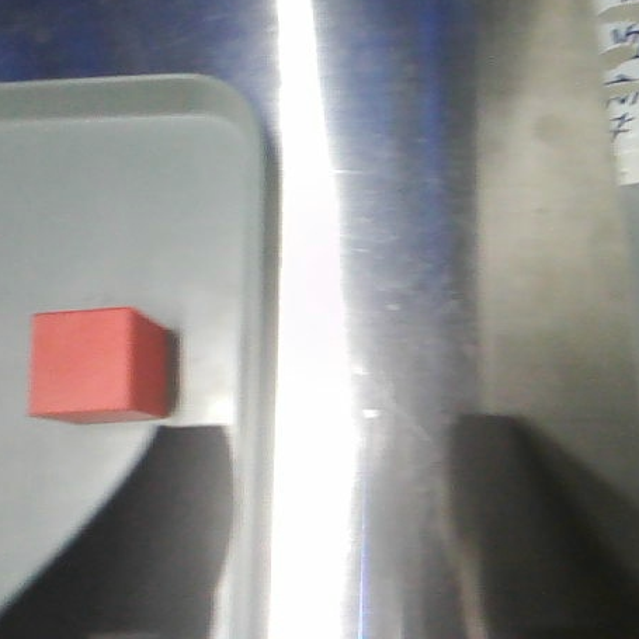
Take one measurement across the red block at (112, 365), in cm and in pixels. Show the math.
Real size ≈ 4.8 cm
Edges: (31, 365), (167, 365)
Apparent size = 167 − 31 = 136 px
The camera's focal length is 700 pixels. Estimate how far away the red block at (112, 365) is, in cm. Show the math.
Distance from the camera = focal length × real size / apparent size = 700 × 4.8 / 136 = 24.7 cm
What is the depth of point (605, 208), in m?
0.275
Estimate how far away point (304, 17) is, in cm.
31.5
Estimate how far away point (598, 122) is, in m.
0.286
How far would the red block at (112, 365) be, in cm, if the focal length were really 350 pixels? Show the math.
Distance from the camera = focal length × real size / apparent size = 350 × 4.8 / 136 = 12.4 cm
